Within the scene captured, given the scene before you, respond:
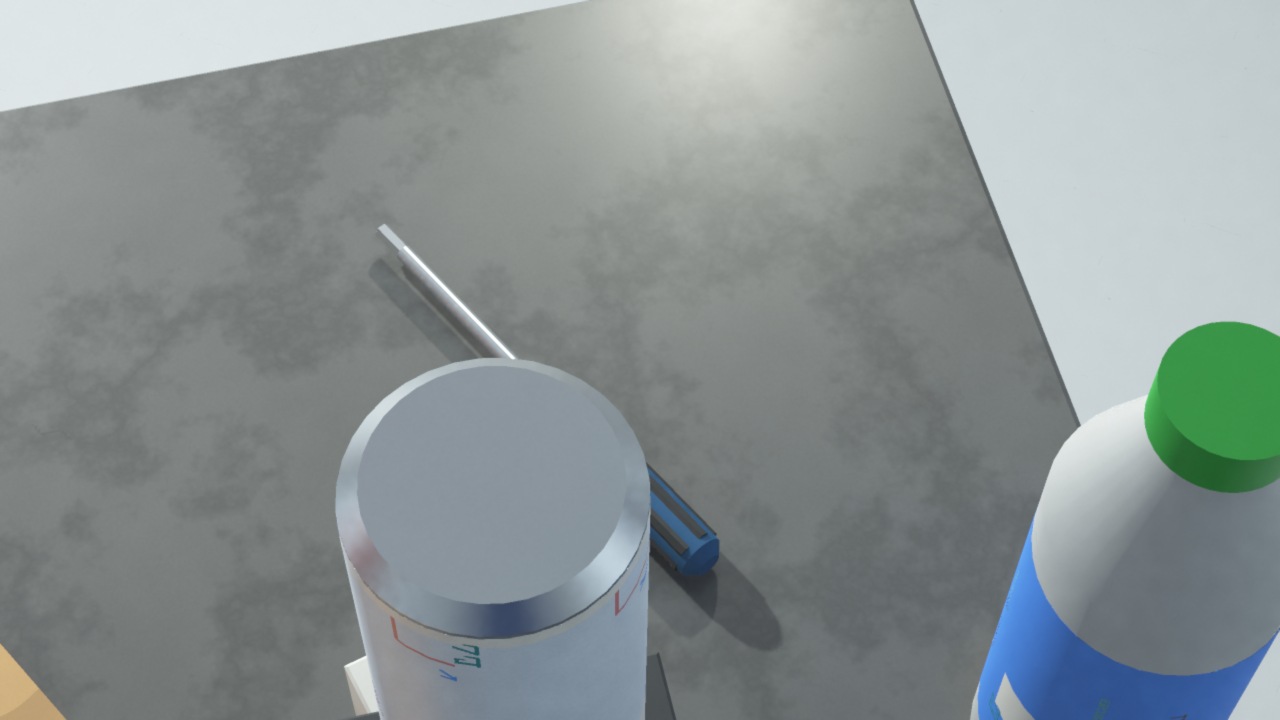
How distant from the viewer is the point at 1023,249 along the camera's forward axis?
168.5 centimetres

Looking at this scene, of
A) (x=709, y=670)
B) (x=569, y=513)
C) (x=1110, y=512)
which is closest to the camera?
(x=569, y=513)

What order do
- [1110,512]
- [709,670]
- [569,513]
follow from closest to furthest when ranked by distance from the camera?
[569,513] → [1110,512] → [709,670]

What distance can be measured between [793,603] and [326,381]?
140 mm

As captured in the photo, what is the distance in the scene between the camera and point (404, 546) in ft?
1.277

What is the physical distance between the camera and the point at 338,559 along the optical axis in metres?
0.612

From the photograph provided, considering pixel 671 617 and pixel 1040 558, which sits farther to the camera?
pixel 671 617

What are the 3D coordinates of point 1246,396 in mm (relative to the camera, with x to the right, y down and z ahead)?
(113, 7, 442)

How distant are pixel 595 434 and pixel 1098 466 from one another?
123 mm

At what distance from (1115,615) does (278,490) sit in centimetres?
24.1

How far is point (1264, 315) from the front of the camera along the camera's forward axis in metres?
1.658

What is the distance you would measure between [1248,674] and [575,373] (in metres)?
0.211

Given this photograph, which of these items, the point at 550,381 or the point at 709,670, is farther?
the point at 709,670

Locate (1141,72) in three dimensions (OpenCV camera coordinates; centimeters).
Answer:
(37.4, -21.4, 176.7)

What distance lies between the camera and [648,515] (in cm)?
39.8

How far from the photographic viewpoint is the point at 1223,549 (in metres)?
0.459

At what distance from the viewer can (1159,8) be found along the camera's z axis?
5.899ft

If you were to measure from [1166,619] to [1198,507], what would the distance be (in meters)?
0.029

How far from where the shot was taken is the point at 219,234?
2.175ft

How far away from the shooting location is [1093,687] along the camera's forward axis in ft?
1.650

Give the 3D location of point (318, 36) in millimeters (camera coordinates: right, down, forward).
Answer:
(-241, -243, 1778)

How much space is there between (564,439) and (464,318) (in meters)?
0.243

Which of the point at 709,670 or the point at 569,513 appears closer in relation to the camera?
the point at 569,513
